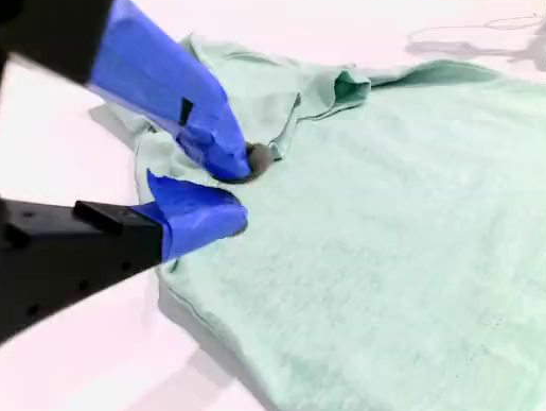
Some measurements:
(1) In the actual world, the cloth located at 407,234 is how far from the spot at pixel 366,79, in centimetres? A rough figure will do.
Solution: My estimate is 8 cm.
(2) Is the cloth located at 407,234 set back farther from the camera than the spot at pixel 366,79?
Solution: No.
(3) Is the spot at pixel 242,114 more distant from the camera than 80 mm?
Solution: Yes.
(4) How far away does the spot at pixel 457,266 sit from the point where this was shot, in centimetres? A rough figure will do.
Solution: 10 cm from the camera.
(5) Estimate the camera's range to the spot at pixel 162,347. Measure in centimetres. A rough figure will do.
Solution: I'd estimate 9 cm.
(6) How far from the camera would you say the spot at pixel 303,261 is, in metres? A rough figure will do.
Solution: Estimated at 0.11 m.
